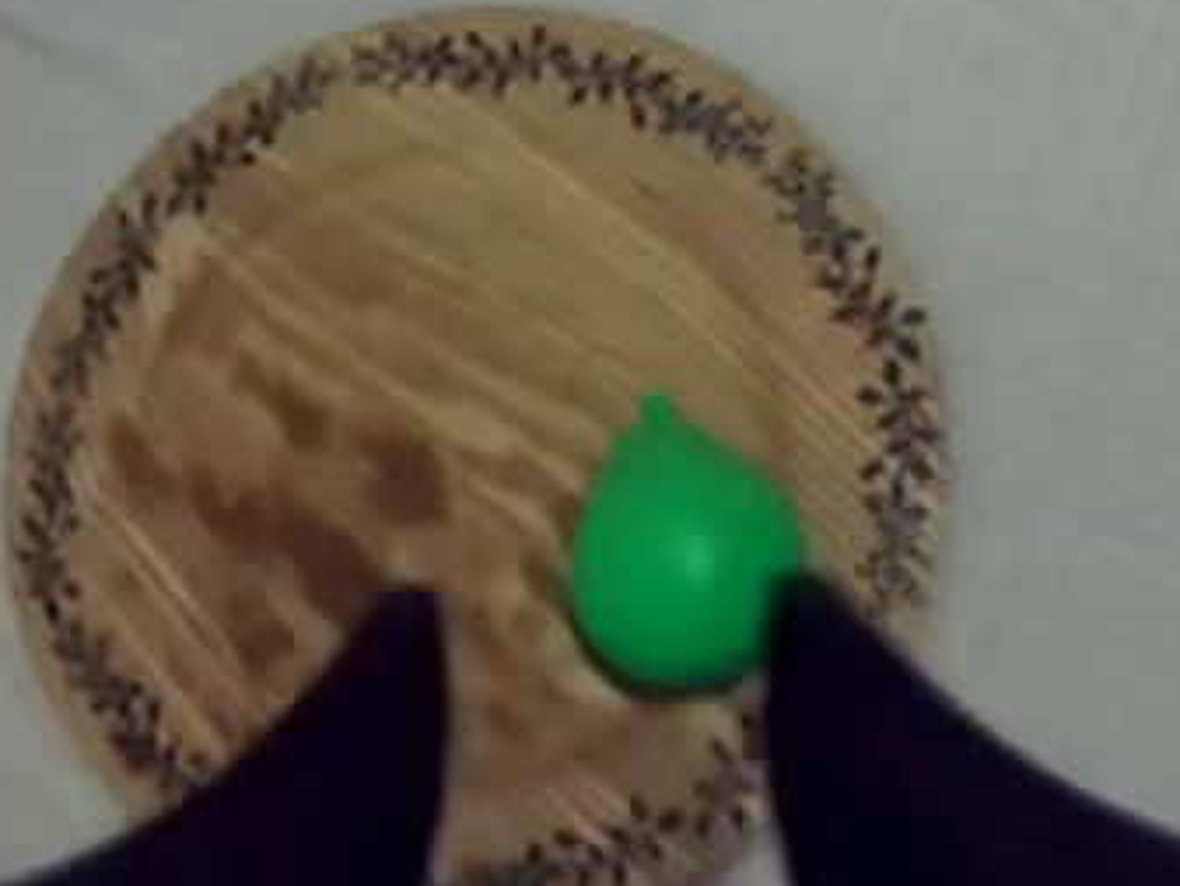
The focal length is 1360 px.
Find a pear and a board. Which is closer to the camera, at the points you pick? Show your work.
Pear: pixel (684, 569), depth ≈ 39.2 cm
Board: pixel (313, 355), depth ≈ 47.6 cm
Compare the depths: 39.2 < 47.6
Closer to the camera: pear
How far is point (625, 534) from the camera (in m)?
0.401
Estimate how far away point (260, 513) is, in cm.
46.0
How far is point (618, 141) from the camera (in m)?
0.474
